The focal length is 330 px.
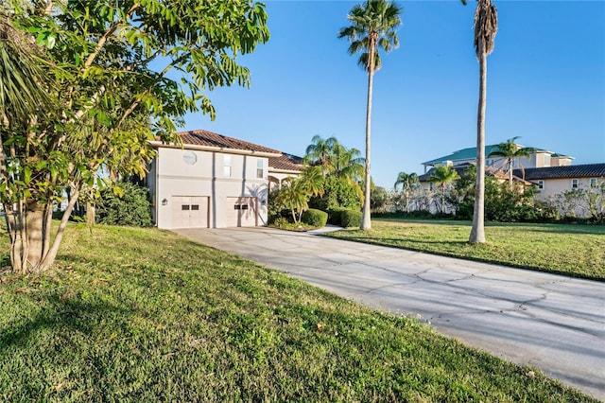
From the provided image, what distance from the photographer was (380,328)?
412 centimetres

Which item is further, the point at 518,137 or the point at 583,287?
the point at 518,137

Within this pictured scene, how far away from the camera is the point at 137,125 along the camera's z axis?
5.53m

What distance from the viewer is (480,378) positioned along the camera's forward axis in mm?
3047

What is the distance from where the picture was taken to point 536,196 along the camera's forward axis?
34188 millimetres

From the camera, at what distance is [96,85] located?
205 inches

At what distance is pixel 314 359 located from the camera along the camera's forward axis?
3.20 meters

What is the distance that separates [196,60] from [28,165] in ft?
8.52

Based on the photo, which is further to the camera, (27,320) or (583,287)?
(583,287)

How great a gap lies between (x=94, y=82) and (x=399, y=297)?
6.10 meters

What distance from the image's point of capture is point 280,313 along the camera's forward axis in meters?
4.48

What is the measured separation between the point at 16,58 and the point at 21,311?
3062 millimetres

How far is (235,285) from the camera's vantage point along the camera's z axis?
5855 millimetres

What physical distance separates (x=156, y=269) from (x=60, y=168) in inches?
119

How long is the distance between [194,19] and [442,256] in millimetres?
9267

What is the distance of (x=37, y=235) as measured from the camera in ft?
19.4

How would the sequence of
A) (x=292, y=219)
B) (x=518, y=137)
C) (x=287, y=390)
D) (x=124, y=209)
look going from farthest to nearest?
1. (x=518, y=137)
2. (x=292, y=219)
3. (x=124, y=209)
4. (x=287, y=390)

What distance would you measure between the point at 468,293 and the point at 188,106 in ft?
20.2

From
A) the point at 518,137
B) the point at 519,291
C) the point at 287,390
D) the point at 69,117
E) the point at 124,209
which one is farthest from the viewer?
the point at 518,137

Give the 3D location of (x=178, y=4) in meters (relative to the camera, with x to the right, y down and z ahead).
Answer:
(-1.80, -2.85, 4.83)

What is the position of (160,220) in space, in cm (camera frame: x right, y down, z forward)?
(-798, 109, 1870)

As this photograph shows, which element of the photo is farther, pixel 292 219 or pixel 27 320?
pixel 292 219

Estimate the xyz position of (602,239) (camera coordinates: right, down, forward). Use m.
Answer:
(11.94, 1.52, 13.27)
